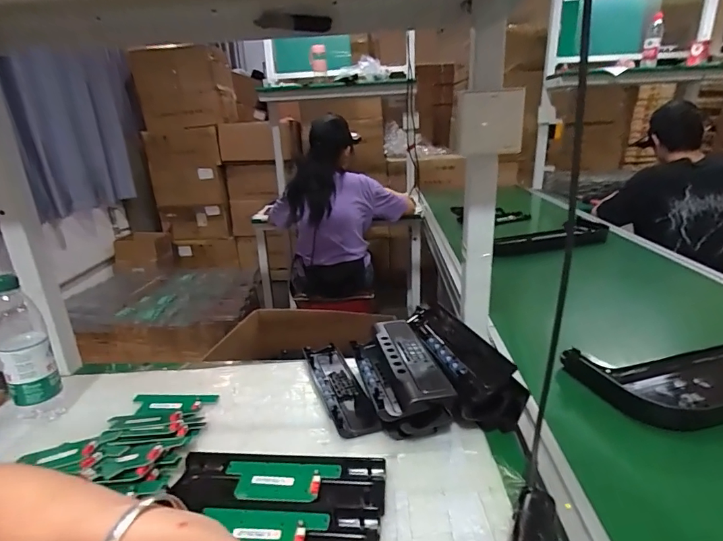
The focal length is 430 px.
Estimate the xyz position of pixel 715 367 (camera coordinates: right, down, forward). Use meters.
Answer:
(0.597, 0.164, 0.724)

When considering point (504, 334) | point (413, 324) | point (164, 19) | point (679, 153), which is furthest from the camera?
point (679, 153)

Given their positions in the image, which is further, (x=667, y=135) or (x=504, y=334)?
(x=667, y=135)

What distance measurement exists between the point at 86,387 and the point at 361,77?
2004 mm

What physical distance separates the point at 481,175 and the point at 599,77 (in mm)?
1984

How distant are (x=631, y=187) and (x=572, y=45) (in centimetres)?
104.4

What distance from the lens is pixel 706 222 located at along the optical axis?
1.614m

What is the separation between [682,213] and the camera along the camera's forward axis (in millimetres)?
1649

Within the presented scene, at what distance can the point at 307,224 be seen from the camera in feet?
5.500

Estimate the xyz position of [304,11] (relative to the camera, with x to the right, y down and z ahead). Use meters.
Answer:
(-0.078, -0.350, 0.582)

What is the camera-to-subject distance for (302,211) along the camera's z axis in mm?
1700

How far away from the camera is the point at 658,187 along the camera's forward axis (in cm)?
175.8

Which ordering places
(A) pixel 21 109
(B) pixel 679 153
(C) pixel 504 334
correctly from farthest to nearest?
(A) pixel 21 109 → (B) pixel 679 153 → (C) pixel 504 334

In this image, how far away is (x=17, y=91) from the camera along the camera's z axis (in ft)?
6.167

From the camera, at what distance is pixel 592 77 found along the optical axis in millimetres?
2181

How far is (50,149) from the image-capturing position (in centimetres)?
226.7

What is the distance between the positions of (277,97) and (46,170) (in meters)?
1.298

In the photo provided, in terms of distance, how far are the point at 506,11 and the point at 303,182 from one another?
4.414 feet

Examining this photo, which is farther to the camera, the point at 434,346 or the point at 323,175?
the point at 323,175

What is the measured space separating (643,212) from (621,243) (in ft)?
1.355

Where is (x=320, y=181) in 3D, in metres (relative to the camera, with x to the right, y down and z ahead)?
(-0.175, -0.371, 1.784)

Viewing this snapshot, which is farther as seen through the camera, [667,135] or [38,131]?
[38,131]

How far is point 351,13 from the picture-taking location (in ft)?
1.965
